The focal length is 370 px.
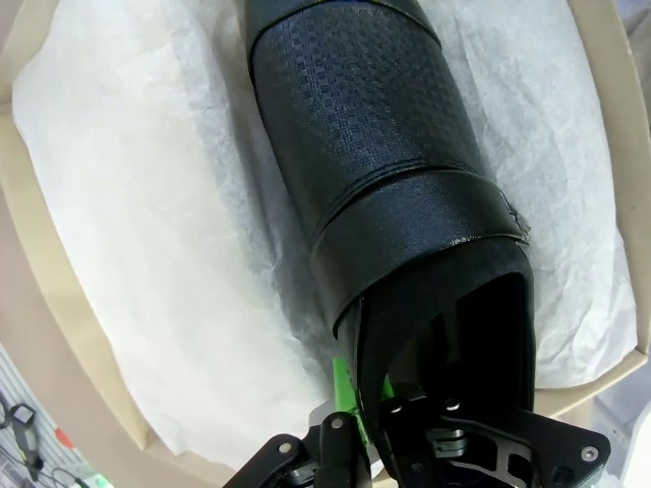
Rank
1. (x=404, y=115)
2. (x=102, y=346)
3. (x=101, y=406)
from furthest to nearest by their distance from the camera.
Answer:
1. (x=101, y=406)
2. (x=102, y=346)
3. (x=404, y=115)

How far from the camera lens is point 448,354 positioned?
12.0cm

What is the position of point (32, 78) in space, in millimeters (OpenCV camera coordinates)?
(-207, -120, 178)

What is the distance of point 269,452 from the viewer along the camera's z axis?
98 millimetres

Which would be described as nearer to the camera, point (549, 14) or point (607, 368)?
point (549, 14)

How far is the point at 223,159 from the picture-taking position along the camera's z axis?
0.14 metres

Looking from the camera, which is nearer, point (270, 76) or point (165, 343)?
point (270, 76)

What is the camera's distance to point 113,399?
0.917 ft

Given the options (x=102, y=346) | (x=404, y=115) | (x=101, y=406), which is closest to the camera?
(x=404, y=115)

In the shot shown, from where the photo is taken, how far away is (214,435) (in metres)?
0.22

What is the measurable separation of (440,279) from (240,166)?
0.09 meters

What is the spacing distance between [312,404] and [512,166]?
0.488ft

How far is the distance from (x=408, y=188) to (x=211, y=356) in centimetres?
14.6

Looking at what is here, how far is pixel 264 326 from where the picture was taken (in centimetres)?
16.0

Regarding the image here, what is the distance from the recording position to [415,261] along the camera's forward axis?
0.09 meters

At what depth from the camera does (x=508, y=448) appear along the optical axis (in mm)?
83

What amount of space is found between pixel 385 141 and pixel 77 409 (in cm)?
43.4

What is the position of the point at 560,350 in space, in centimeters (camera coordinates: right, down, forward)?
(13.3, 5.7, 17.6)

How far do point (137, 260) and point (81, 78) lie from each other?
4.34 inches

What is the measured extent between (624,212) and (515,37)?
120 mm

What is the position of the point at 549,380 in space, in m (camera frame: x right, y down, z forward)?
(0.134, 0.078, 0.184)

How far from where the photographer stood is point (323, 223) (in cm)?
10.7

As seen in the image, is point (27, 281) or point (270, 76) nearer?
point (270, 76)
